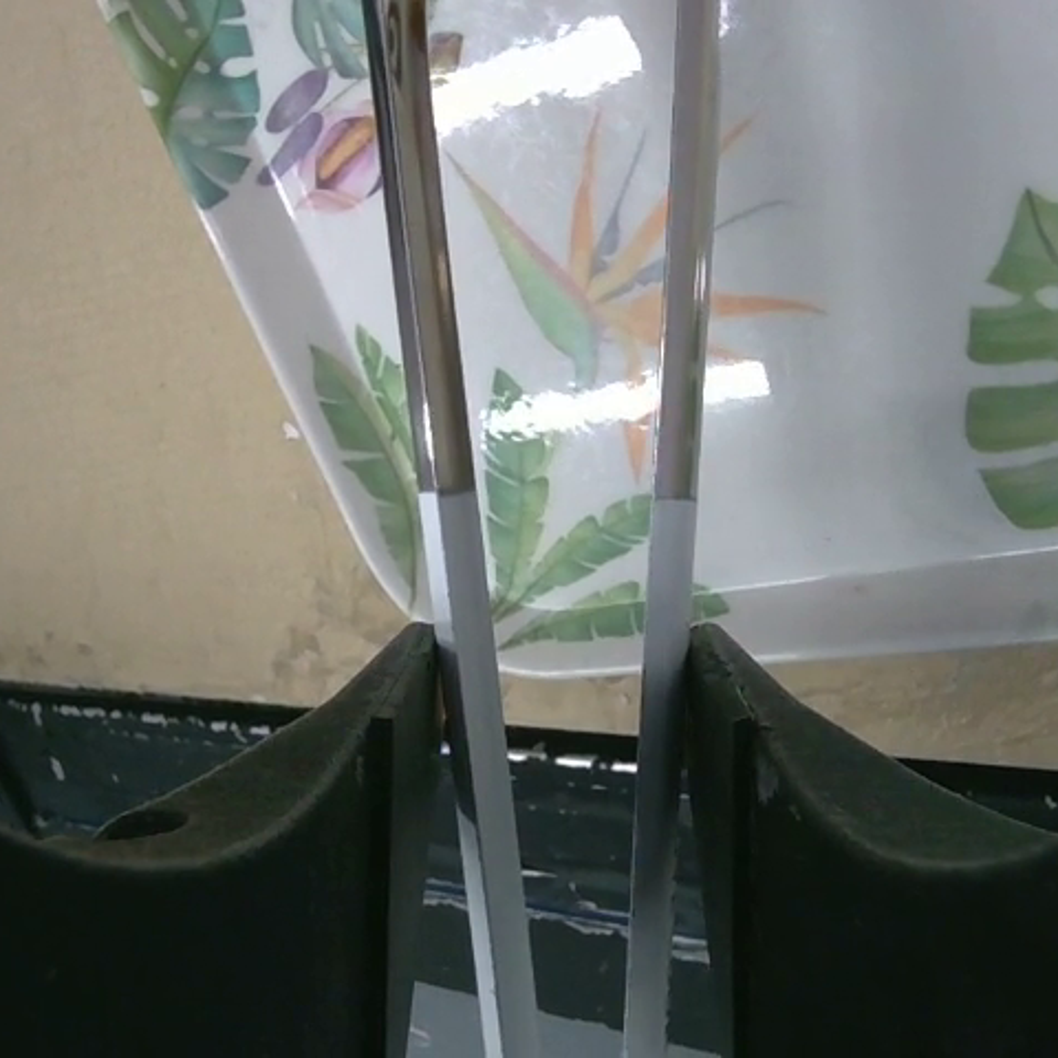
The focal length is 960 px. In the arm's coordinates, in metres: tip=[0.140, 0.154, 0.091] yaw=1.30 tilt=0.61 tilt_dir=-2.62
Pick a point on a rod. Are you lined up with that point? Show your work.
Rod: pixel (477, 750)
Going straight down, the gripper lands at: (724, 468)
Error right in the image: about -0.002 m
Error up in the image: about -0.006 m
Image right, in the arm's axes = (cos(yaw), sin(yaw)) = (cos(1.30), sin(1.30)) = (0.267, 0.964)
Image up, in the arm's axes = (-sin(yaw), cos(yaw)) = (-0.964, 0.267)
Move = error right * image right + error up * image up = -0.002 * (0.267, 0.964) + (-0.006) * (-0.964, 0.267) = (0.005, -0.004) m
Target = tip + move = (0.140, 0.154) + (0.005, -0.004) = (0.145, 0.150) m
Distance to move = sqrt(0.005^2 + (-0.004)^2) = 0.006 m
Lined up (within 0.02 m)? 0.006 < 0.02, so yes
